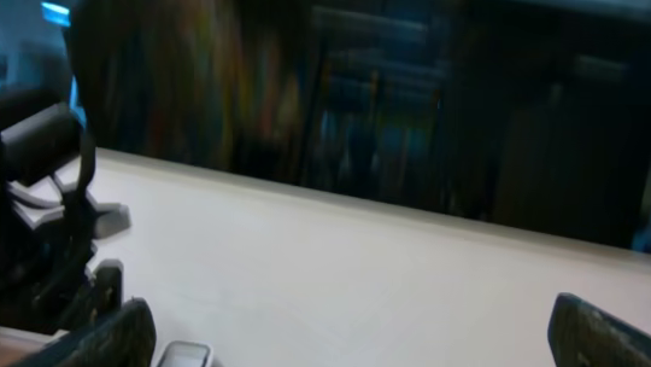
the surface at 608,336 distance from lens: 2.8 in
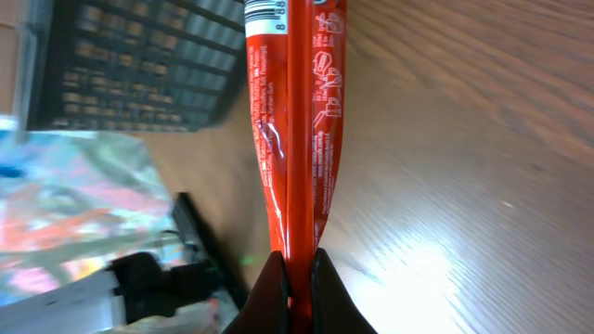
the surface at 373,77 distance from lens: 13.4 in
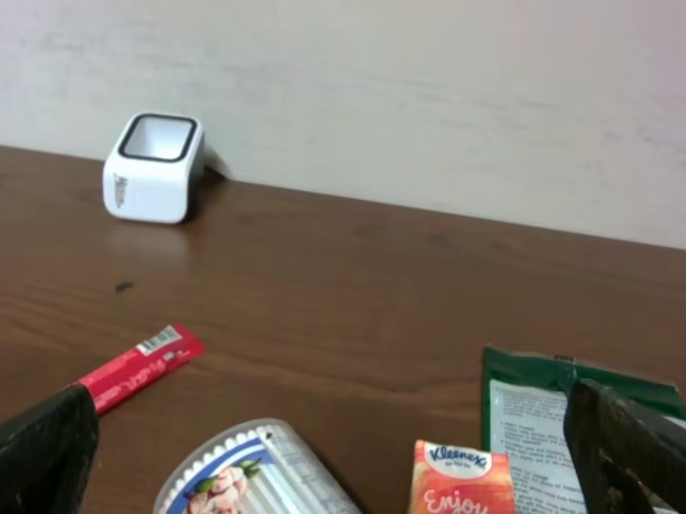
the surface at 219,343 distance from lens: 13.8 in
